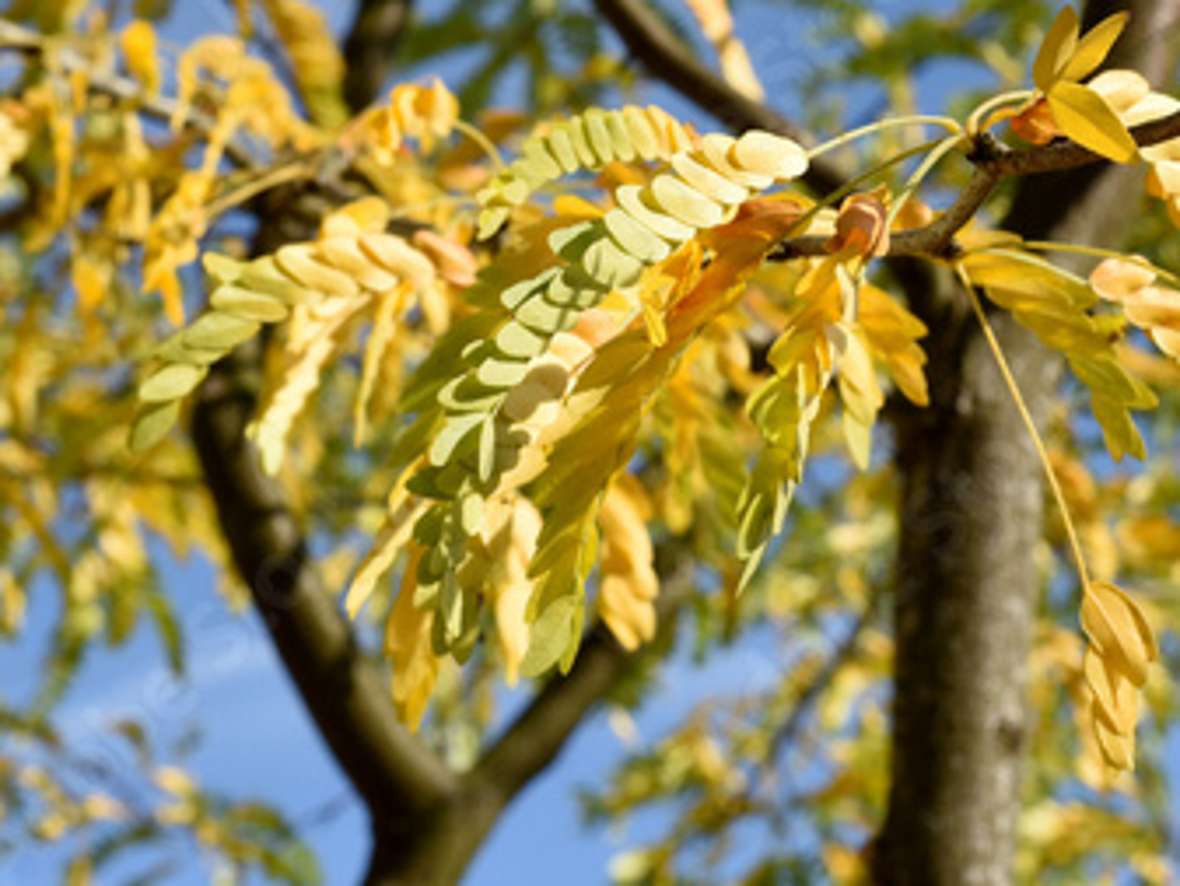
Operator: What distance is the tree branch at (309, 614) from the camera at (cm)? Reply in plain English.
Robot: The z-distance from the camera to the tree branch at (309, 614) is 181.7 centimetres.
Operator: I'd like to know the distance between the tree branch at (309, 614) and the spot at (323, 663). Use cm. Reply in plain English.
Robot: The distance of the tree branch at (309, 614) from the spot at (323, 663) is about 3.8 centimetres.
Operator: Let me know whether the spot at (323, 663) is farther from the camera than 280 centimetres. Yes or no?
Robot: No.
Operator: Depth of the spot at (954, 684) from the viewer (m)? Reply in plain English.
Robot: Relative to the camera, the spot at (954, 684) sits at a depth of 1.477 metres.
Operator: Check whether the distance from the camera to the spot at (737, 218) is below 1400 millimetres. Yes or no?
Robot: Yes.
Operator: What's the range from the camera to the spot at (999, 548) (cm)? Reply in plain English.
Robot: The camera sees the spot at (999, 548) at a depth of 149.2 centimetres.
